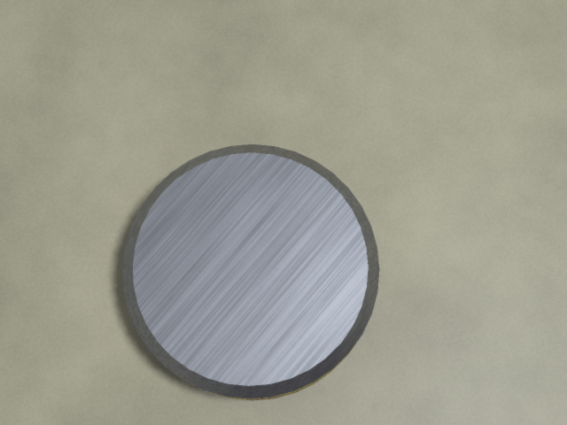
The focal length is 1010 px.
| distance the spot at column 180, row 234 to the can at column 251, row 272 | 1.0 inches |
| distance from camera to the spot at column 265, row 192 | 13.1 inches |
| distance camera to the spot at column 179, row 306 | 12.9 inches |
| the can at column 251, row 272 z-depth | 12.9 inches |
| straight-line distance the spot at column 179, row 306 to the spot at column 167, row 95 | 3.6 inches |
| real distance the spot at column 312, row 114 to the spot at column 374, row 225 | 1.9 inches |
